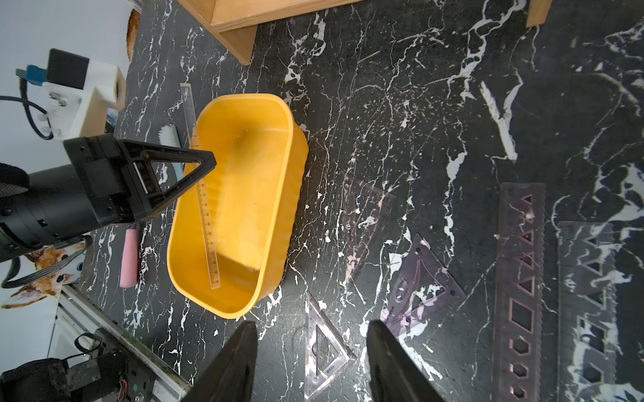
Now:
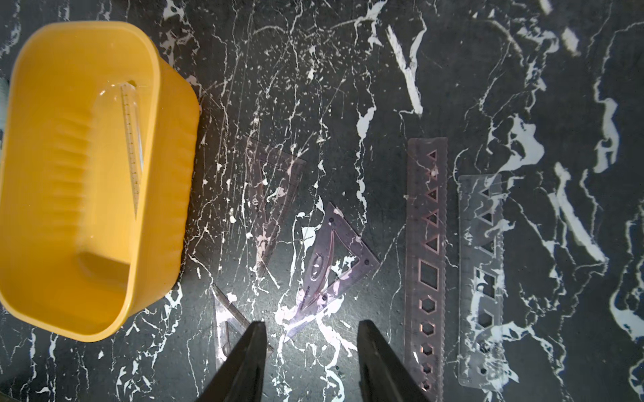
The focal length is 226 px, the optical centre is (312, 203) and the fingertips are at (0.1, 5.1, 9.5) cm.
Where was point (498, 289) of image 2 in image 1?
[610, 344]
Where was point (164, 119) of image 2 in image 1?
[291, 160]
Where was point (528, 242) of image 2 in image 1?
out of view
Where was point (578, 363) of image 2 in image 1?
out of view
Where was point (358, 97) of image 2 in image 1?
[449, 143]
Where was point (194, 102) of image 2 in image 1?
[305, 145]
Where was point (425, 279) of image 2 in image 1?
[517, 319]
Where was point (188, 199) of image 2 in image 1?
[294, 219]
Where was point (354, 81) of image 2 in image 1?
[445, 129]
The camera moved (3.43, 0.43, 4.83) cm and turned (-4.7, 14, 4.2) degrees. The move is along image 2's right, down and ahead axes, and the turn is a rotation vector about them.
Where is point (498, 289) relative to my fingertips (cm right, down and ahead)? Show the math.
Match in image 1: (610, 344)
Lens distortion: small, but non-square pixels can throw off triangulation
Depth by eye ≈ 17.9 cm
Right of the camera ≈ 14.8 cm
Down from the camera ≈ 6.4 cm
From the fingertips = (right, down, depth) - fingertips = (14.8, 6.4, 17.9) - (0.1, 5.1, 9.5) = (14.7, 1.3, 8.4) cm
Between the fingers? no
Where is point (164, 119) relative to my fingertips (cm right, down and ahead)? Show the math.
Match in image 1: (291, 160)
Lens distortion: small
Corrected for the turn = (291, 160) rotated by (4.7, -14, -4.2) degrees = (228, 141)
Parallax in x = 228 - 164 = 64 px
Pixels from centre = 228 - 312 = -84 px
Depth = (focal length * move right - pixels from centre * move ahead) / parallax = (226 * 3.43 - (-84) * 4.83) / 64 = (775.18 - (-405.72)) / 64 = 1180.9 / 64 = 18.5 cm
Right of the camera ≈ -12.2 cm
Down from the camera ≈ -6.5 cm
From the fingertips = (right, down, depth) - fingertips = (-12.2, -6.5, 18.5) - (0.1, 5.1, 9.5) = (-12.3, -11.6, 9.0) cm
Between the fingers? no
